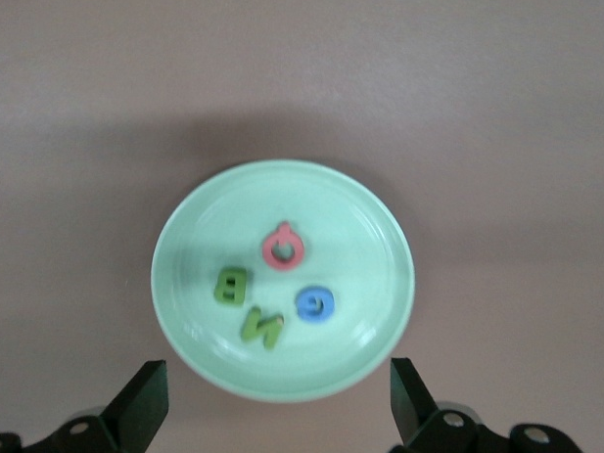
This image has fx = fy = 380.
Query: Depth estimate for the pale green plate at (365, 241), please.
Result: About 29.3 cm.
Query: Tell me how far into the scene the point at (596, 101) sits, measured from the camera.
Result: The point at (596, 101) sits about 26.8 cm away.
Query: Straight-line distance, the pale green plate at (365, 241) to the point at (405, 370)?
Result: About 16.6 cm, straight-line.
